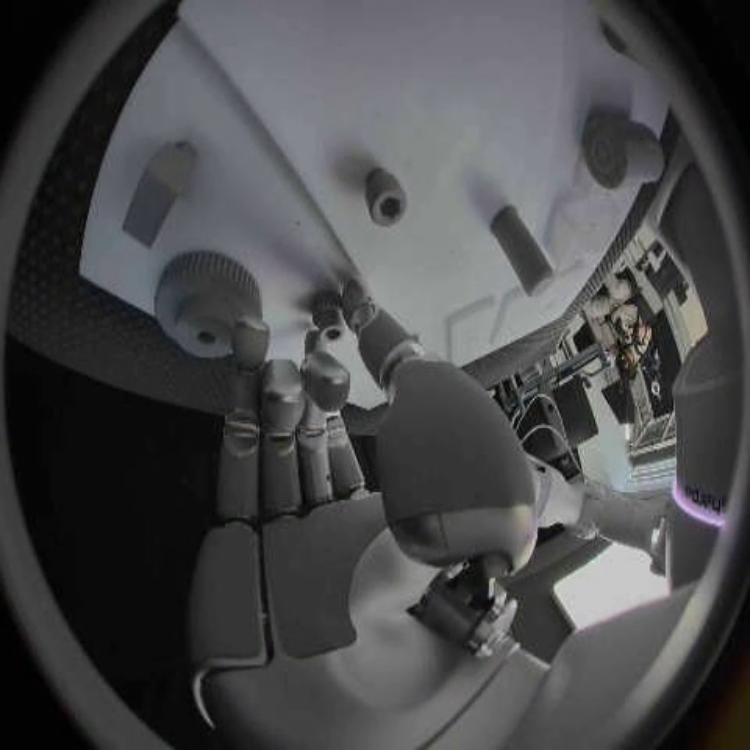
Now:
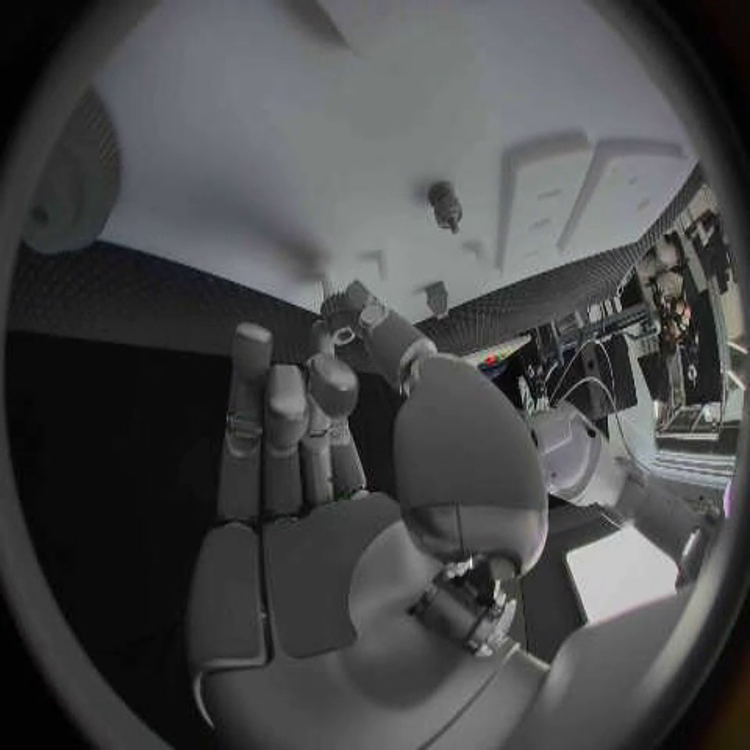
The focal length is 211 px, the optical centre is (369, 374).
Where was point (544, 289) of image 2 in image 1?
[490, 362]
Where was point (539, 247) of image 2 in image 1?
[476, 345]
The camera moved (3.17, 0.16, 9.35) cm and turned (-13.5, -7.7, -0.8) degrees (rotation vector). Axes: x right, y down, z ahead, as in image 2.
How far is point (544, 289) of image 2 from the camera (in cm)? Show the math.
Same point in image 1: (490, 362)
Lens distortion: too large to triangulate
Estimated depth ≈ 24.7 cm
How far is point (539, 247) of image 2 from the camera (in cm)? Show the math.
Same point in image 1: (476, 345)
Lens distortion: too large to triangulate
Estimated depth ≈ 13.8 cm
